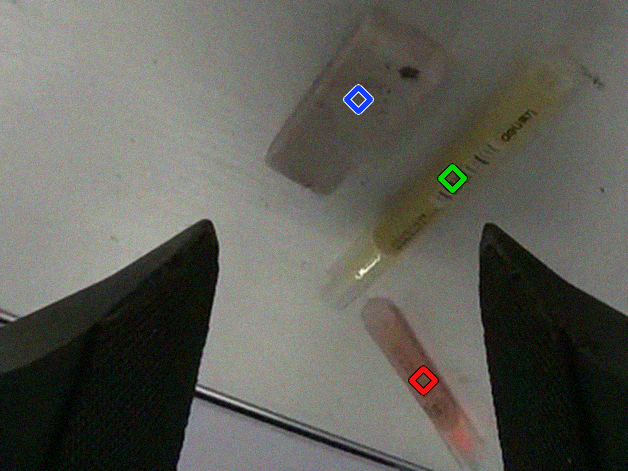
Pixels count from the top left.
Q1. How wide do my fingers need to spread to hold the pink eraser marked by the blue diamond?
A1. about 22 millimetres

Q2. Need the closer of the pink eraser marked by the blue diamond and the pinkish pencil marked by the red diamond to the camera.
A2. the pink eraser

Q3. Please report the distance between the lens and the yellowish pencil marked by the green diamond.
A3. about 172 millimetres

